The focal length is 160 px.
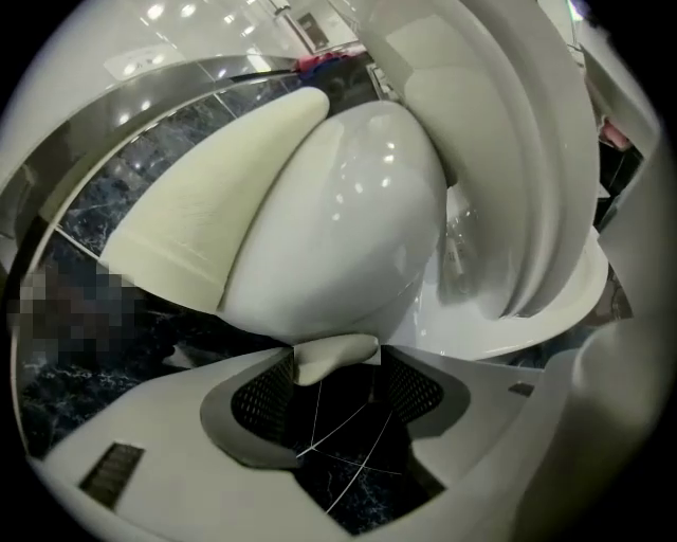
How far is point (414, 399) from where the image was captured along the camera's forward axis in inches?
2.77

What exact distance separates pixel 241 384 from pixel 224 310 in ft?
0.23

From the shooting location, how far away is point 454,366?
63 millimetres

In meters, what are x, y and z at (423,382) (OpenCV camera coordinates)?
(0.043, 0.057, 0.065)

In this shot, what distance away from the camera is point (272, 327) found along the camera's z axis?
0.10 meters

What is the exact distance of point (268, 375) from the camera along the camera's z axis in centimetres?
7.5

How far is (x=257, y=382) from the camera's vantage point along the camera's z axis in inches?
2.63

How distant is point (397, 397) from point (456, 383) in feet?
0.17

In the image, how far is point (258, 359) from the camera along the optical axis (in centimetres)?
8.4

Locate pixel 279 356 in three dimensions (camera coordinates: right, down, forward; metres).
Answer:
(-0.037, 0.055, 0.092)

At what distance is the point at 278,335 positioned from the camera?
0.11 meters

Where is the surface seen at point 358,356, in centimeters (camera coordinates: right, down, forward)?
(1.4, 5.9, 10.0)

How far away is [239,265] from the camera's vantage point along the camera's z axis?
3.54 inches

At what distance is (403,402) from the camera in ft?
0.26
